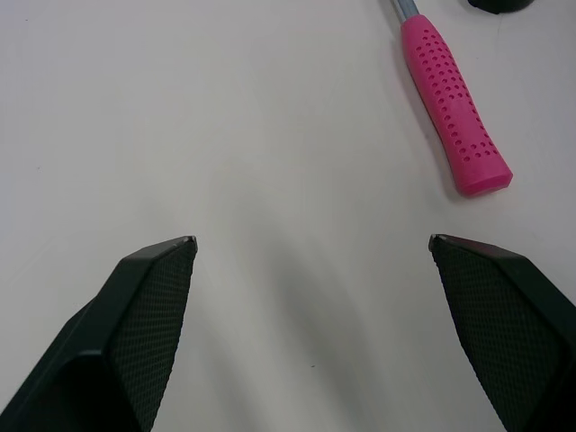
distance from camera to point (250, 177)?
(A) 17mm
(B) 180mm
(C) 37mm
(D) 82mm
(B)
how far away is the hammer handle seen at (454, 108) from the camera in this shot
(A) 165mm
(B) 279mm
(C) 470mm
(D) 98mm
(A)
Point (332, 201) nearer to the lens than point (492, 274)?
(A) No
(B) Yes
(A)
